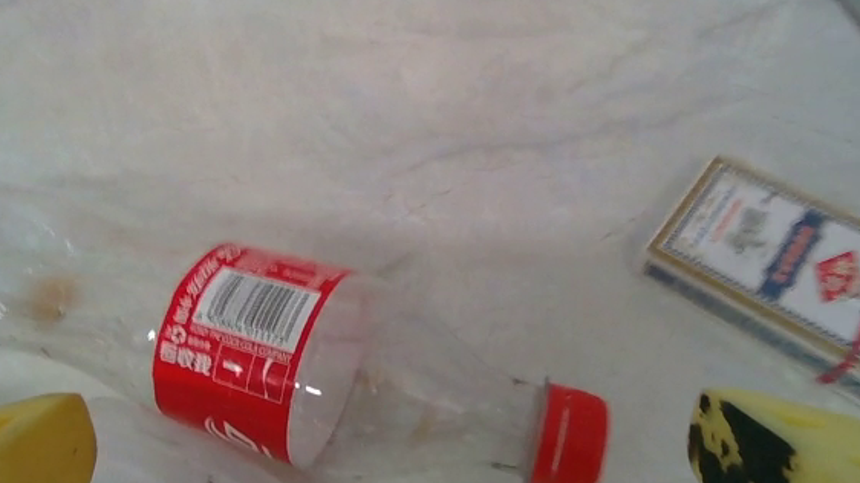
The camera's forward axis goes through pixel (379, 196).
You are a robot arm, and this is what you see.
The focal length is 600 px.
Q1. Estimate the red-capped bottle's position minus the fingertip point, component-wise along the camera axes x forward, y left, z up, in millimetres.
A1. 75, 36, -9

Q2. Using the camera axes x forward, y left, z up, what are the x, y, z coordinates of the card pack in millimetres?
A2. 217, -142, -22

